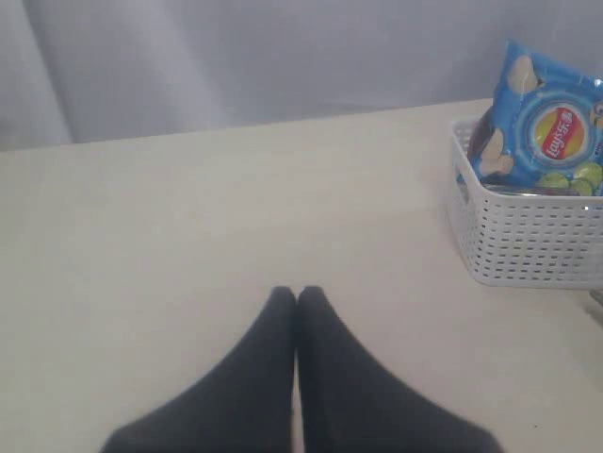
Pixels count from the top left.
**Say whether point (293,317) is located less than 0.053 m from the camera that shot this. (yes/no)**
no

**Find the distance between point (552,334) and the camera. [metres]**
It's roughly 0.349 m from the lens.

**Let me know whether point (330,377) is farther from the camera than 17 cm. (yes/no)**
no

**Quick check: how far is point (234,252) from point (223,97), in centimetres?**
It's about 31.2 cm.

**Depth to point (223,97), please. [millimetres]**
About 686 mm from the camera.

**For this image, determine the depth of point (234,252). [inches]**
Around 18.0 in.

